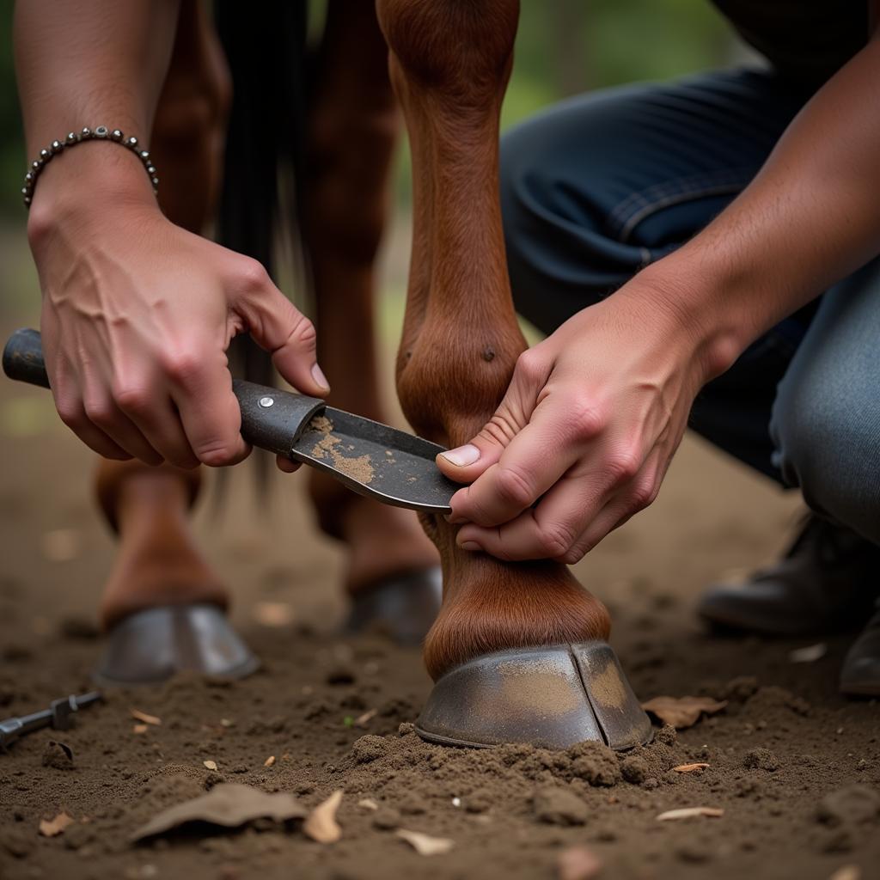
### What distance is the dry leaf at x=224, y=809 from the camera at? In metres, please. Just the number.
0.735

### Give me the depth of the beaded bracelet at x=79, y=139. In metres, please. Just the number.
0.879

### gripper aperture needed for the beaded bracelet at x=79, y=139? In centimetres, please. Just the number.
6.2

